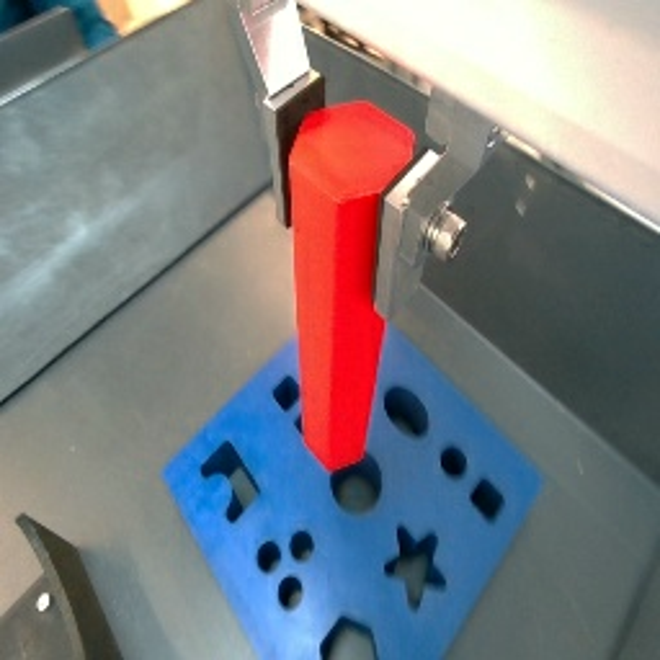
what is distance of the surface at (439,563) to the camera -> 30.5 centimetres
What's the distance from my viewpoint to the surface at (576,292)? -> 35.0 centimetres
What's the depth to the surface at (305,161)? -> 12.0 centimetres
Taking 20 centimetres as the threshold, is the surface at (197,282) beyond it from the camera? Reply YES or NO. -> YES
